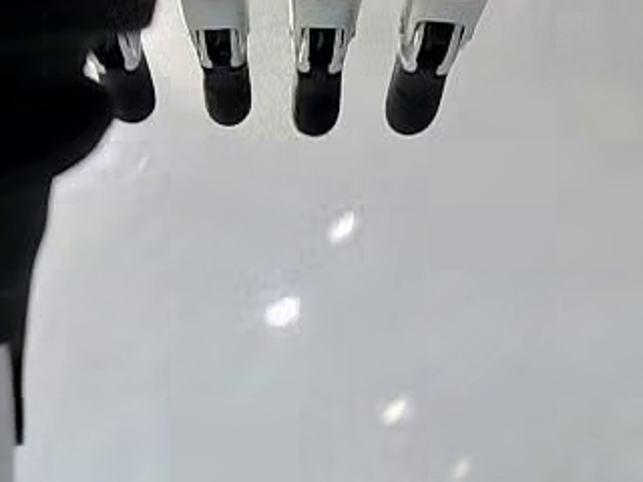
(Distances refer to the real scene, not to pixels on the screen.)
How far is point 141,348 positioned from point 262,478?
0.141 m

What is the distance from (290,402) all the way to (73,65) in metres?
0.357

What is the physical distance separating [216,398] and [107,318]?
116 millimetres

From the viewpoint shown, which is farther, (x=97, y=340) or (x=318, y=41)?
(x=97, y=340)

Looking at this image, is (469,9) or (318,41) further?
(318,41)

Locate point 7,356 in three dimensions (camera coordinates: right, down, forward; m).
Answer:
(-0.042, 0.015, 0.080)

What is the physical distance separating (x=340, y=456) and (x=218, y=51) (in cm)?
24.6

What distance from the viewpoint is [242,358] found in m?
0.432

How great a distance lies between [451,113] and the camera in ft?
1.518

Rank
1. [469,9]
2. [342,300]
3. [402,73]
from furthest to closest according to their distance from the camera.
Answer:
1. [342,300]
2. [402,73]
3. [469,9]

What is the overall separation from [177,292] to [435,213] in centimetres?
19.3

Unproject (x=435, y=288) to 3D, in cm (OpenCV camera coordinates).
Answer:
(7.0, 3.0, 39.9)

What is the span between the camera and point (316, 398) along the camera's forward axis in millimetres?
389

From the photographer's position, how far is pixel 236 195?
18.36 inches

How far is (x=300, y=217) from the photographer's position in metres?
0.459

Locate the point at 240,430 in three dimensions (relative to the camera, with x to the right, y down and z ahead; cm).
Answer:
(-5.3, 12.3, 39.8)

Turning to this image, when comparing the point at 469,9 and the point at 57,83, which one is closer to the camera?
the point at 57,83

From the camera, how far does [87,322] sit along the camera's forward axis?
1.499ft

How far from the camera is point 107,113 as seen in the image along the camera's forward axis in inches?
2.54

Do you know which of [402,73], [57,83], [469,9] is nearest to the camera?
[57,83]

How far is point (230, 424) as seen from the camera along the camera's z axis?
40.6 cm

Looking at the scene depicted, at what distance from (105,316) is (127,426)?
0.087 metres

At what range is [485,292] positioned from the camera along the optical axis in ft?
1.258
